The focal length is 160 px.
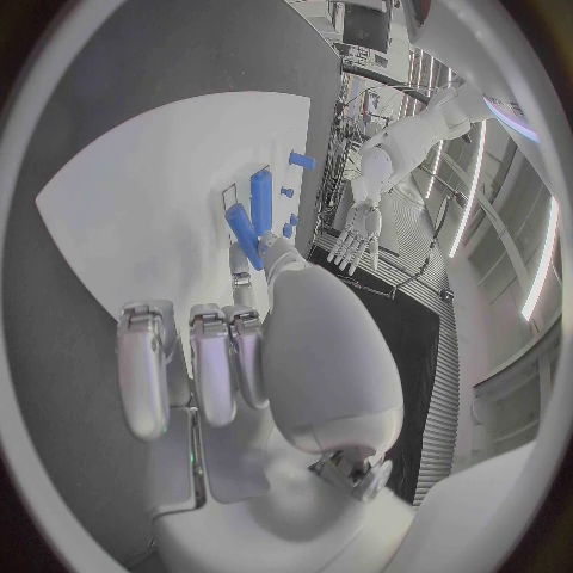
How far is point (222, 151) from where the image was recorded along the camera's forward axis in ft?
0.40

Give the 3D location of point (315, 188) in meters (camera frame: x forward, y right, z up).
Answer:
(0.580, 0.135, 0.309)

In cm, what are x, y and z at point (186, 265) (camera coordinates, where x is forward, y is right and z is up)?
(13.2, -8.6, 1.5)

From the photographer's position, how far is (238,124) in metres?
0.12

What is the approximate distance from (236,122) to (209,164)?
0.153 ft

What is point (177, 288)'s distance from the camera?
0.13m

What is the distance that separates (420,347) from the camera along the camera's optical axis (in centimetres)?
95.9

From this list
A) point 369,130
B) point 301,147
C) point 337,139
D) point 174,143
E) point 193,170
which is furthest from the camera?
point 369,130

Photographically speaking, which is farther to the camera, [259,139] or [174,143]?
[259,139]

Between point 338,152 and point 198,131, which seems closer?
point 198,131

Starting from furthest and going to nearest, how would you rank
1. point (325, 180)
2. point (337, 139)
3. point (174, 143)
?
point (325, 180) > point (337, 139) > point (174, 143)

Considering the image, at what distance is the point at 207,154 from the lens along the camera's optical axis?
0.356 ft

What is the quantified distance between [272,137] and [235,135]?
76 millimetres

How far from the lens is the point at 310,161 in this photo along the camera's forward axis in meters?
0.22

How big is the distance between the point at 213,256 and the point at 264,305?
0.24 meters

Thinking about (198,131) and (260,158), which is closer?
(198,131)

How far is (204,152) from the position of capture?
10.5 cm

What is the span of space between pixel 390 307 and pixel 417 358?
39.5 centimetres

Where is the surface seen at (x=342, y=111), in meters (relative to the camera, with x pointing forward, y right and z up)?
(0.472, 0.242, 0.559)

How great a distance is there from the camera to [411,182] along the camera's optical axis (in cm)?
251.3

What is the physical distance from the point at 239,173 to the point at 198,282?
0.10 metres

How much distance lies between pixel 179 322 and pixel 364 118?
1.17 metres

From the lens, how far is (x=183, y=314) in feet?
0.47
